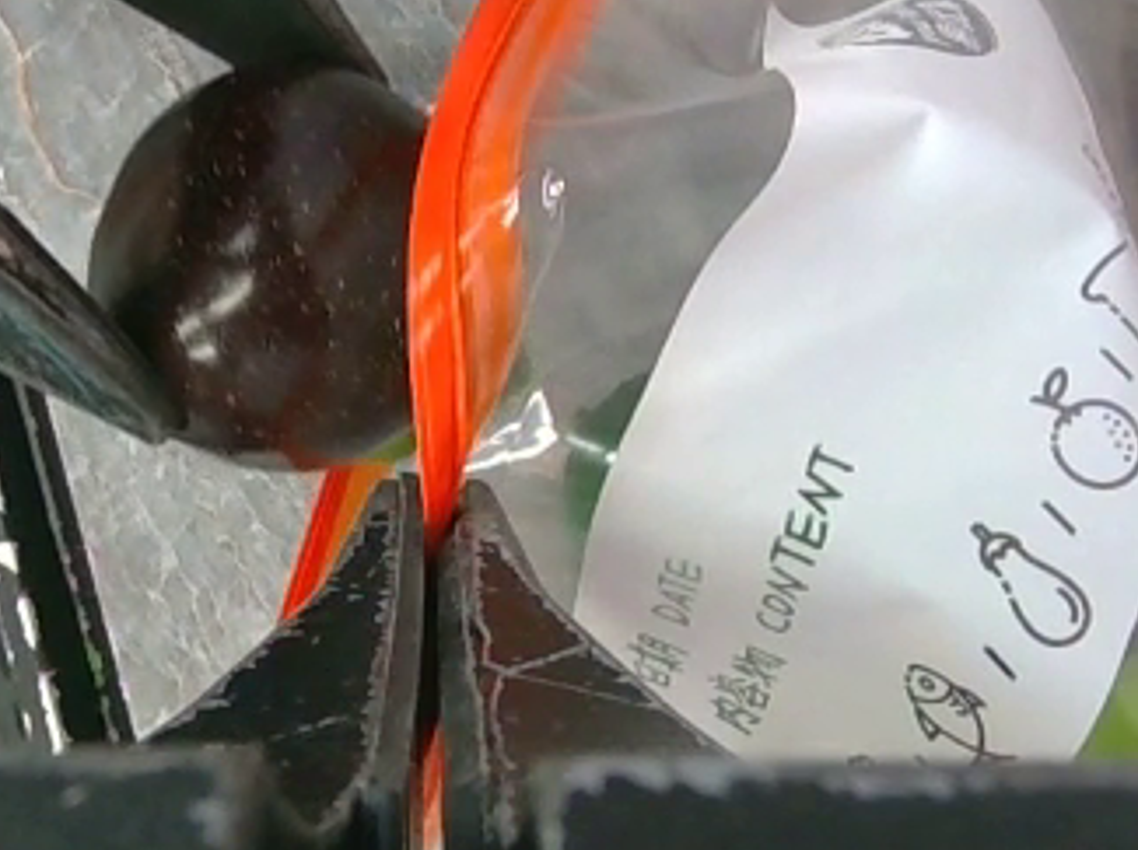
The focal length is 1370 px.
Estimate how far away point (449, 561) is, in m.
0.119
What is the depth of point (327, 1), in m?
0.215
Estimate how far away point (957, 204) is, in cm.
13.5
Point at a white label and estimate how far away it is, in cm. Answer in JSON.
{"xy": [898, 470], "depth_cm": 13.1}
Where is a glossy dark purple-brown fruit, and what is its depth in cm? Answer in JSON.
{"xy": [260, 201], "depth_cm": 19.4}
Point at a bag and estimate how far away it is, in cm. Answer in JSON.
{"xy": [936, 337], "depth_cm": 13.2}
